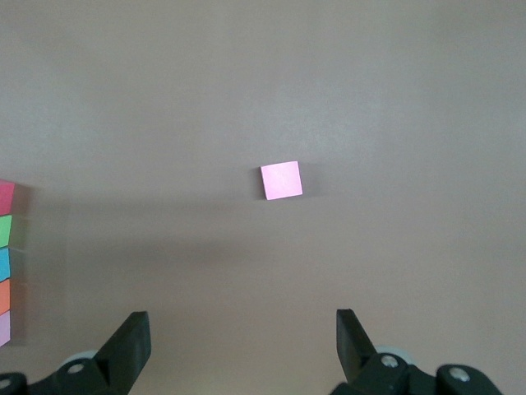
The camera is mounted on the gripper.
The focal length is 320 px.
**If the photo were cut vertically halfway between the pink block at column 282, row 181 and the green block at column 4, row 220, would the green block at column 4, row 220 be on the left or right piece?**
Left.

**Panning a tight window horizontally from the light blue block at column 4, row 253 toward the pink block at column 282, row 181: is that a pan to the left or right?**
Right.

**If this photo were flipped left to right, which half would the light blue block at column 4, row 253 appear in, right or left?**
Right.

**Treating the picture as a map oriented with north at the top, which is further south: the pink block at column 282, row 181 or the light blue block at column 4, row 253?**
The light blue block.

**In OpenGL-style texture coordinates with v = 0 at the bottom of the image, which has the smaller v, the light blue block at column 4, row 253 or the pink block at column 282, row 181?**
The light blue block.

